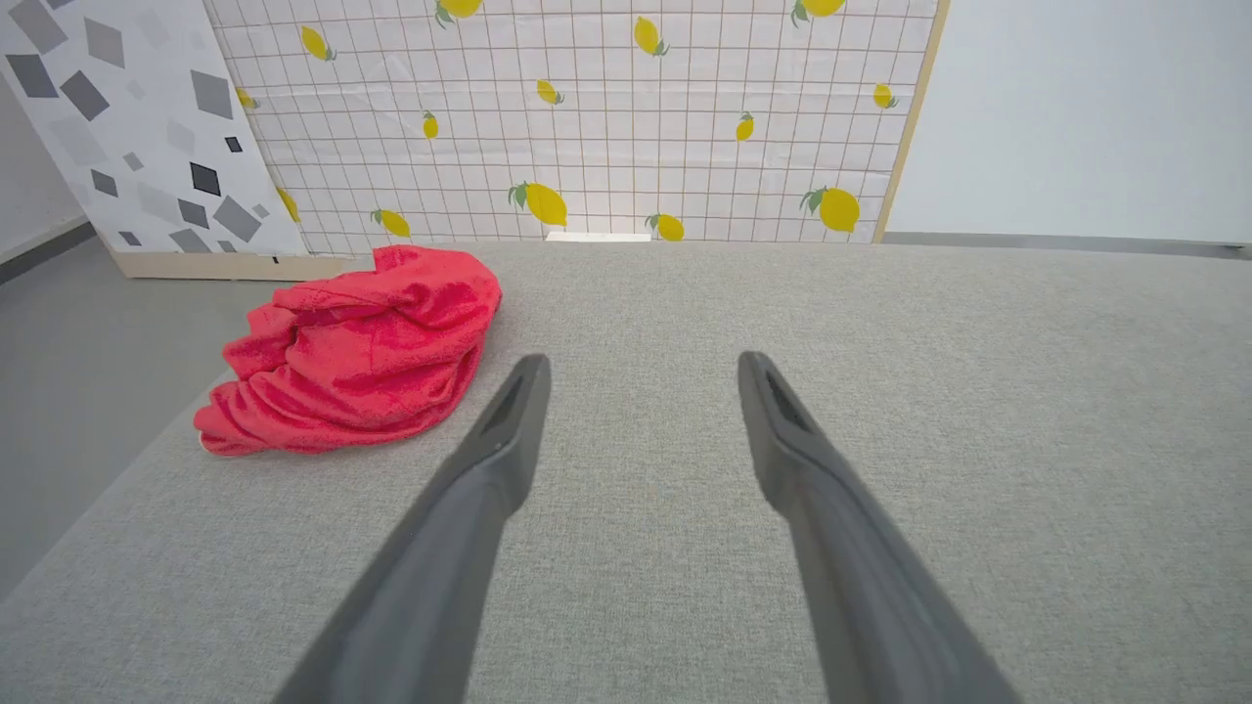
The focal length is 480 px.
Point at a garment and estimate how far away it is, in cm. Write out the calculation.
Pixel: (357, 348)
Endpoints: (195, 426), (501, 297)
Size in the image = √((501 - 195)² + (426 - 297)²) = 332 px
Actual size ≈ 19.4 cm
Depth = focal length · actual size / size in the image = 480 · 19.4 / 332 = 28.0 cm
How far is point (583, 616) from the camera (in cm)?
20.6
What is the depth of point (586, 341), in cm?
34.8
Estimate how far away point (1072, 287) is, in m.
0.396
